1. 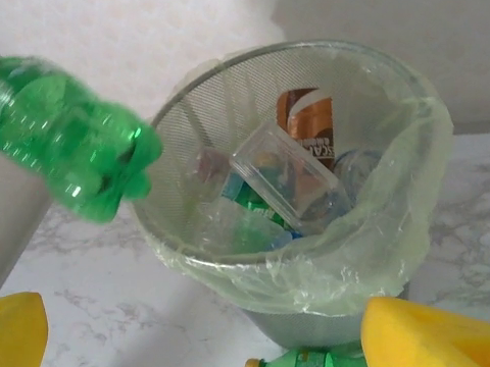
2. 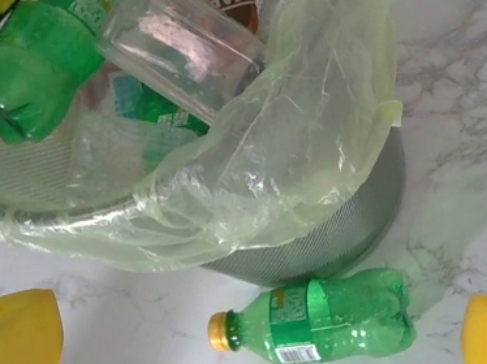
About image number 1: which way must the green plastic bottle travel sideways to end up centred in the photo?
Right

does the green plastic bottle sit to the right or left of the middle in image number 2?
Right

